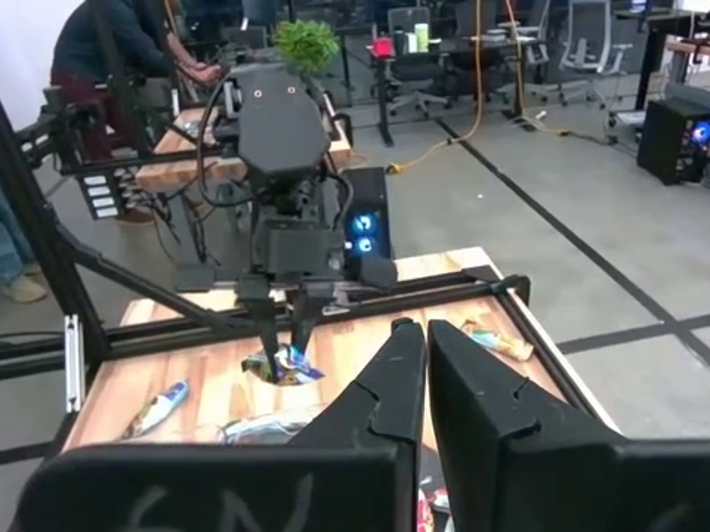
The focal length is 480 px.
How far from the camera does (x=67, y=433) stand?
0.74 m

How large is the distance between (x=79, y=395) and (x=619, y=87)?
18.910 ft

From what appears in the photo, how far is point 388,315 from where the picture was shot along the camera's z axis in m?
0.90

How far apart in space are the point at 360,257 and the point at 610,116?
16.304ft

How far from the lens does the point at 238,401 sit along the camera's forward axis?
75.9 centimetres

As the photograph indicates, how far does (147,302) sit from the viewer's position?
102.0 centimetres

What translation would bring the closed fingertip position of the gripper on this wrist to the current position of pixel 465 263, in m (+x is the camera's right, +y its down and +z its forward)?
(0.217, -0.023, 0.905)

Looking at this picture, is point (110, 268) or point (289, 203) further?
point (110, 268)

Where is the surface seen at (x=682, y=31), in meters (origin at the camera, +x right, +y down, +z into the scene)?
(2.594, -1.857, 3.606)

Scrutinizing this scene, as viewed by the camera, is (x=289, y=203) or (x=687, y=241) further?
(x=687, y=241)

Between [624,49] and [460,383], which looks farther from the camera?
[624,49]

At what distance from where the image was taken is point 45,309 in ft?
8.87

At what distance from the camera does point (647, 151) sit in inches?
137.34

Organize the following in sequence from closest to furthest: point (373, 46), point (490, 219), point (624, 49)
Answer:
point (490, 219)
point (373, 46)
point (624, 49)

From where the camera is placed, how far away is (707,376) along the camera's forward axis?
176.8 centimetres

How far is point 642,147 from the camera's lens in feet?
11.55

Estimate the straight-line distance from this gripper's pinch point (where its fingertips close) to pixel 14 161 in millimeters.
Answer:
761

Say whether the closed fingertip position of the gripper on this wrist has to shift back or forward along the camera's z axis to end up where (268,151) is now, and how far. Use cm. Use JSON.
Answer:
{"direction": "forward", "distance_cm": 24.5}

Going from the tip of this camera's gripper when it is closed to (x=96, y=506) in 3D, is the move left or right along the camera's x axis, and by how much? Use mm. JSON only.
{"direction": "left", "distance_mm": 36}

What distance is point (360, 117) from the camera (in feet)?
17.71

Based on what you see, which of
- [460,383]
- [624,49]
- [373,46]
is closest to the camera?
[460,383]

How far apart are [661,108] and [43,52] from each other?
4300mm

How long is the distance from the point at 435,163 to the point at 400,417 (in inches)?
166.35

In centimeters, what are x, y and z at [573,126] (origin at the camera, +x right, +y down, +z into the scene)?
(218.4, -140.0, 466.5)

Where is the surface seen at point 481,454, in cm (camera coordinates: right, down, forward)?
(1.8, 2.7, 6.7)

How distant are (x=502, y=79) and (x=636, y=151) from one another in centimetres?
174.6

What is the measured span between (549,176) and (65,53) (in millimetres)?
3151
